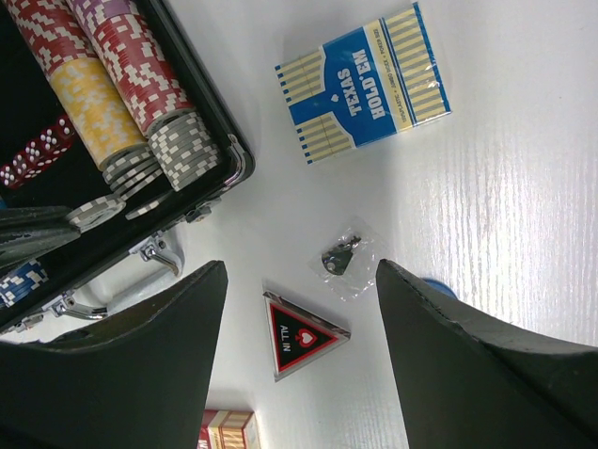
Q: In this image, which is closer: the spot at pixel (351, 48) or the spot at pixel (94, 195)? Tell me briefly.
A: Should be the spot at pixel (351, 48).
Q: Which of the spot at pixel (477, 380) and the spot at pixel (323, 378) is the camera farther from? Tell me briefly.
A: That would be the spot at pixel (323, 378).
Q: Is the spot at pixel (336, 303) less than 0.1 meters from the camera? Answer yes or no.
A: no
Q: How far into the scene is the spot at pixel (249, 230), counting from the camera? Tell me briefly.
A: 0.274 meters or so.
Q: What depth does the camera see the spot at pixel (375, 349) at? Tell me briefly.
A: Roughly 0.264 meters.
